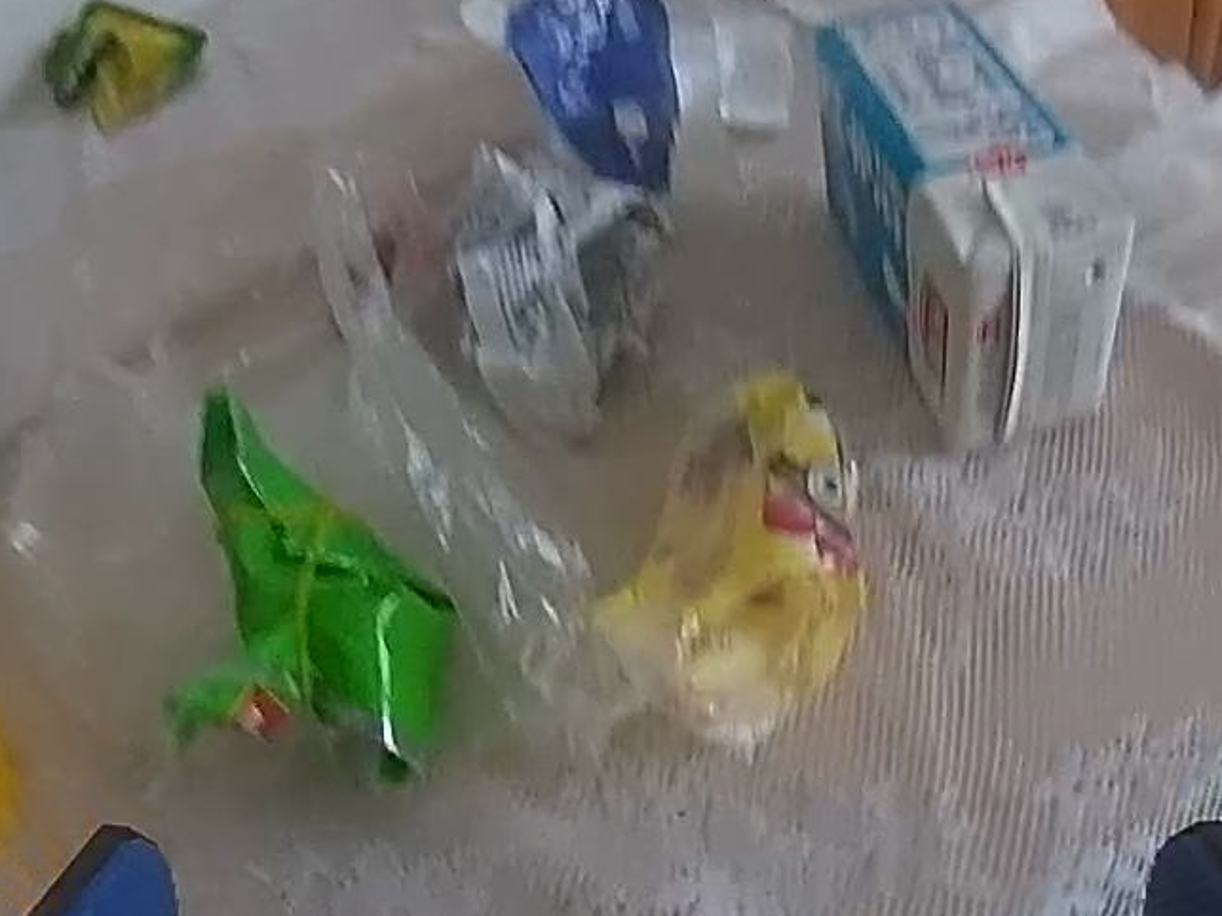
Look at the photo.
- If the yellow wrapper near (x=757, y=561) and the blue pouch were slid sideways until both sat on one line of sight from the camera, which would block the view of the other, the blue pouch or the yellow wrapper near (x=757, y=561)?
- The yellow wrapper.
- To nest the crumpled silver wrapper near (x=548, y=276) onto the green wrapper near (x=310, y=599), which horizontal direction must the crumpled silver wrapper near (x=548, y=276) move as the camera sees it: right or left?
- Left.
- Which way should I slide the crop box to centre the milk carton near (x=966, y=209), right or left?
- Right.
- If the arms must not cross, with one working from the image's left and the other from its right, which object goes to the left arm, the crumpled silver wrapper near (x=548, y=276) or the green wrapper near (x=310, y=599)?
- The green wrapper.
- If I pad the canvas so the milk carton near (x=966, y=209) ends up centred, which side needs no padding, left or right?
- Left.
- Rotating the picture 90 degrees counterclockwise, which would sit farther left, the crumpled silver wrapper near (x=548, y=276) or the blue pouch?
- The blue pouch.
